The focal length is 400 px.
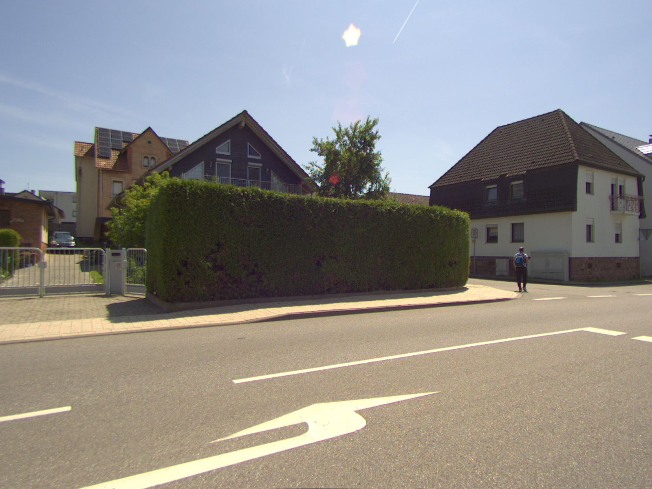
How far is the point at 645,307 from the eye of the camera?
35.0ft

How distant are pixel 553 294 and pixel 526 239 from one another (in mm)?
13989

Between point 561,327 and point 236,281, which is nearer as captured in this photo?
point 561,327

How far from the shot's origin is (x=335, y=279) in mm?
11050

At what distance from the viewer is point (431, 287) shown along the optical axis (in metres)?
13.2

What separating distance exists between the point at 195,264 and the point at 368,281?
4.99 m

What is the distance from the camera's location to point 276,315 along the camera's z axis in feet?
26.9

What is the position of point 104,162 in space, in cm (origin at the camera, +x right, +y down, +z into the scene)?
(-2211, -785, 3978)

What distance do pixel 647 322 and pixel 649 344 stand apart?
263 cm

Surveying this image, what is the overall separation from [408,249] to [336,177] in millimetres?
8541

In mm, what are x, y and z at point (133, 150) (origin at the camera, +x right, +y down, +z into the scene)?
(-20115, -9417, 41599)

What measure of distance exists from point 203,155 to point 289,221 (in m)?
14.5

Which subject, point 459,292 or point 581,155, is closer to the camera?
point 459,292

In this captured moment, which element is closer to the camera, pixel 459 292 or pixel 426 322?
pixel 426 322

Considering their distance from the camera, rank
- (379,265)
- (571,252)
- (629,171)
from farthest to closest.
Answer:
(629,171) → (571,252) → (379,265)

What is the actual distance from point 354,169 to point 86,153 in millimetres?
35939

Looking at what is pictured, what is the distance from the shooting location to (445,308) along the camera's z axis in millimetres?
9778

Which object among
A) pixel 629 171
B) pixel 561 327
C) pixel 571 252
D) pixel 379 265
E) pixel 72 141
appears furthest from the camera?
pixel 72 141

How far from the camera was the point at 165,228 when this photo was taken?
28.1 feet

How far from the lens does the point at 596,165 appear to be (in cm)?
2543

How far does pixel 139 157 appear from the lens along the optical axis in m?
41.9

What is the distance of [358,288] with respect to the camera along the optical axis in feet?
37.7

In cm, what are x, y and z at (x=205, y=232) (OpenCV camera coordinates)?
(-274, -27, 904)
